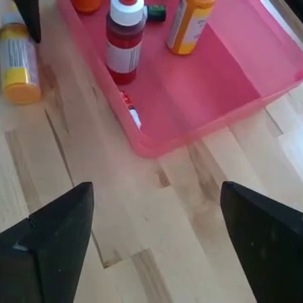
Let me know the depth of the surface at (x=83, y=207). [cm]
8.8

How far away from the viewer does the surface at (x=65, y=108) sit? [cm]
28.1

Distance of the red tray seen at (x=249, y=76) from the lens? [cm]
33.2

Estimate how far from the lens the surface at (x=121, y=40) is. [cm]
23.7

